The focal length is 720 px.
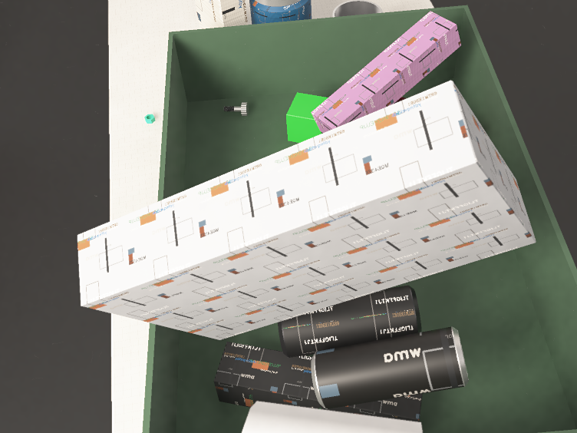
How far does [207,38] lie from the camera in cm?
96.7

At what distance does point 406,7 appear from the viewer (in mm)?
1177

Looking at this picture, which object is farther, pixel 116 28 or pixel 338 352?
pixel 116 28

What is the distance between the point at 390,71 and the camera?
850 millimetres

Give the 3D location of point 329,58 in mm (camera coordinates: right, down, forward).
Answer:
(57, -220, 1006)

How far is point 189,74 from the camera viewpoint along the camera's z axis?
1.009 meters

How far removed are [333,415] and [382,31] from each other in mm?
760

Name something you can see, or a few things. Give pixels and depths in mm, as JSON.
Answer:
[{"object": "box", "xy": [313, 224], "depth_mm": 464}, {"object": "bolt", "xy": [239, 108], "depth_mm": 1012}, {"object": "can", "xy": [389, 368], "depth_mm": 627}]

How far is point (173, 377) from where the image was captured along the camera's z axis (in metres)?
0.726

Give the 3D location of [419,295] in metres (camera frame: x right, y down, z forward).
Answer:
(0.146, 0.089, 0.805)

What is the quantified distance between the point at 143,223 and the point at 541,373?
1.464 feet

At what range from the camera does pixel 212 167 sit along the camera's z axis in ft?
3.135

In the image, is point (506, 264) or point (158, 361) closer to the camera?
point (158, 361)

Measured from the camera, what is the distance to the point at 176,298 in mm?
555

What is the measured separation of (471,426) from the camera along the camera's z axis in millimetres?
702

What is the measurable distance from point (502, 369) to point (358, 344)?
0.181 metres

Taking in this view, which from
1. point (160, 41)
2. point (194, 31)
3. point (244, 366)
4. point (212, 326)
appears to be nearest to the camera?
point (212, 326)

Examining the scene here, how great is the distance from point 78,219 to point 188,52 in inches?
47.35
